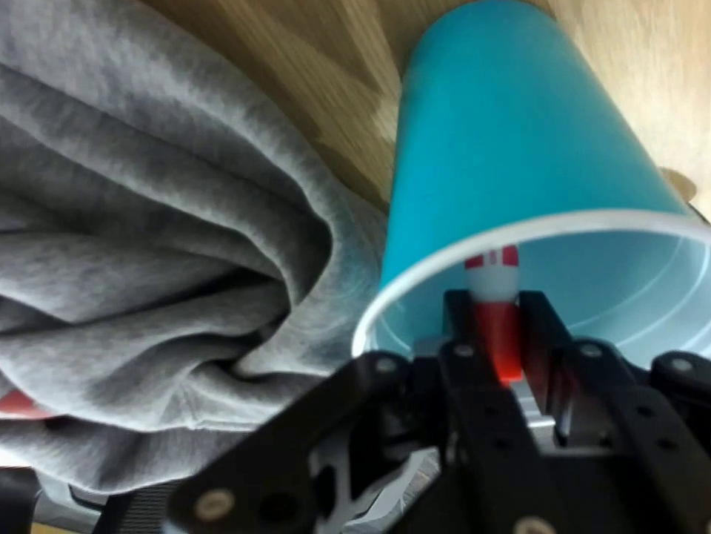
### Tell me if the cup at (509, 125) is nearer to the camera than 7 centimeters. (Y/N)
N.

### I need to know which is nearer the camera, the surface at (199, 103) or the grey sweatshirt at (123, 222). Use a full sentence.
Depth-wise, of the surface at (199, 103) and the grey sweatshirt at (123, 222), the nearer is the surface at (199, 103).

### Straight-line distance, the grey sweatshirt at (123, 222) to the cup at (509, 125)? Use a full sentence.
The Euclidean distance from the grey sweatshirt at (123, 222) to the cup at (509, 125) measures 14.0 centimeters.

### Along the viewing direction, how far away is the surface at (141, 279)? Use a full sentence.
From the viewpoint of this photo, the surface at (141, 279) is 18.4 centimeters away.

